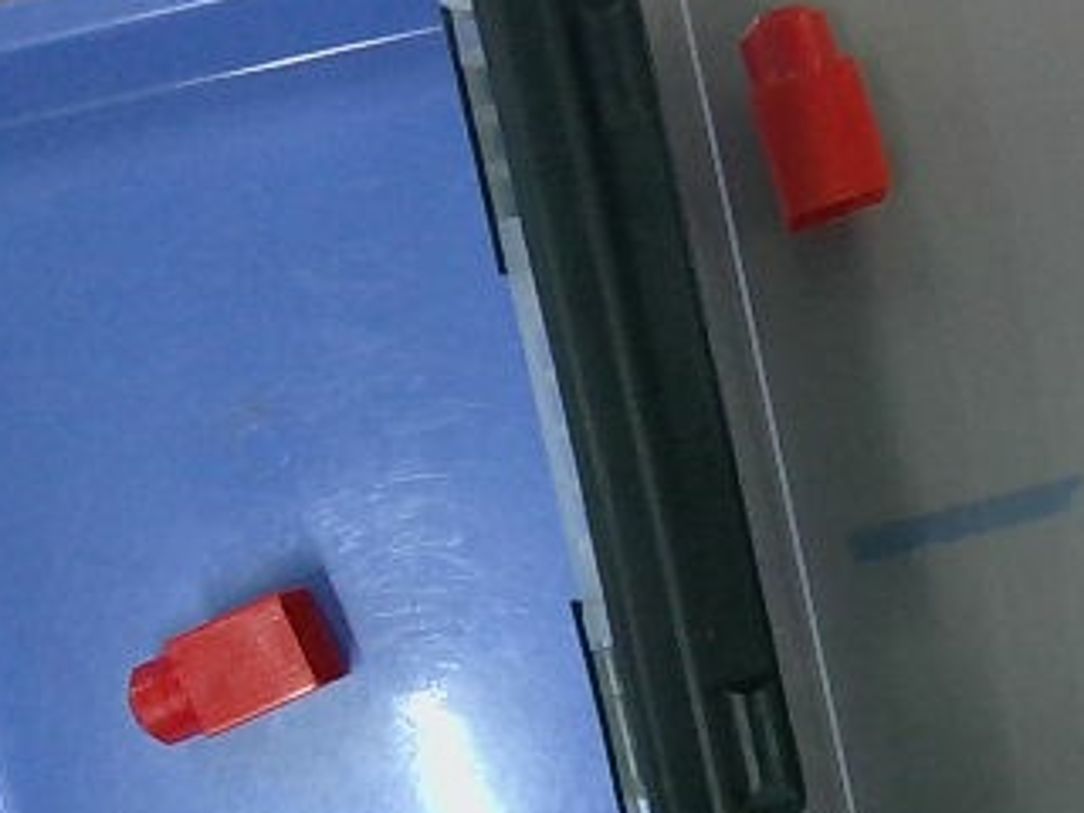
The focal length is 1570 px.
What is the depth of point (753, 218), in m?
0.48
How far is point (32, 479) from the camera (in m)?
0.49
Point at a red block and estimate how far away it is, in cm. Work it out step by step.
Pixel: (269, 652)
Edges: (134, 714), (325, 627)
Apparent size = √((325 − 134)² + (714 − 627)²) = 210 px
Real size ≈ 6.1 cm
Depth = focal length × real size / apparent size = 1570 × 6.1 / 210 = 45.6 cm
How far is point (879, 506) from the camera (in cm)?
48.4
